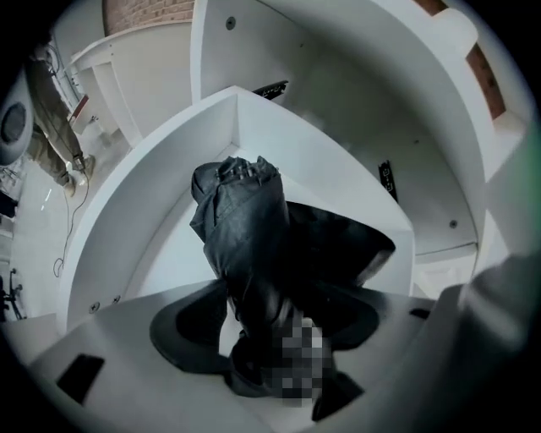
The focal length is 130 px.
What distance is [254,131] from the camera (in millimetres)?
144

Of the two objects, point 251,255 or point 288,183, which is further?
point 288,183

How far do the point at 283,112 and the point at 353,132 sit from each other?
0.307 meters

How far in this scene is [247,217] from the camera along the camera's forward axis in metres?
0.075

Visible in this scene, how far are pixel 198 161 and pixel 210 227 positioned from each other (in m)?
0.097

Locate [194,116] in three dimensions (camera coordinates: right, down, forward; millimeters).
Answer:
(-67, -88, 86)

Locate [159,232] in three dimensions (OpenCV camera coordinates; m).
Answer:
(-0.129, 0.019, 0.121)

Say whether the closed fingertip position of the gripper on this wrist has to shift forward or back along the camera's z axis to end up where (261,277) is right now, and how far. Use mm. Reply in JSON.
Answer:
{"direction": "back", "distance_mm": 34}

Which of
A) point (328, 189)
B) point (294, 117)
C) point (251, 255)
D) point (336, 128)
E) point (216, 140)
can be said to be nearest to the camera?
point (251, 255)

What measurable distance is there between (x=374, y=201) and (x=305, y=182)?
99mm

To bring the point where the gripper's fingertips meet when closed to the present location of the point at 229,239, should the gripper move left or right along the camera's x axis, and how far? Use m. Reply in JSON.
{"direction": "left", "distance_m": 0.034}

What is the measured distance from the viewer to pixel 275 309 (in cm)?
7.7

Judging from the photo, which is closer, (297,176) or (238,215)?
(238,215)

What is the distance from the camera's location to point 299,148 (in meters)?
0.141

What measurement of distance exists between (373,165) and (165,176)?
0.483 meters

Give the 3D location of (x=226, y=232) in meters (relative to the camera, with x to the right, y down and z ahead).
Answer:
(-0.027, 0.011, 0.077)

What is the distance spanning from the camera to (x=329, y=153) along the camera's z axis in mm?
131

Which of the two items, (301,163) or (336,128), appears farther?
(336,128)

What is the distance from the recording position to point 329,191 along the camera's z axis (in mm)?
170

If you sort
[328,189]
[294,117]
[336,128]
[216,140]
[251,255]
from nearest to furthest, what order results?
1. [251,255]
2. [294,117]
3. [216,140]
4. [328,189]
5. [336,128]

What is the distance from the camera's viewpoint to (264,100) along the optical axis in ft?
0.362

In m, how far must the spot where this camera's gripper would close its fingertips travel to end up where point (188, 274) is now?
0.099

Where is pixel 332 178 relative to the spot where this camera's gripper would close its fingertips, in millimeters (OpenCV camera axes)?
(73, -102, 44)

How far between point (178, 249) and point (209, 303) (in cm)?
9.4

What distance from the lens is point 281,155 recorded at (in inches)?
6.20

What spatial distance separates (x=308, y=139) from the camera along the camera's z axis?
12.9 cm
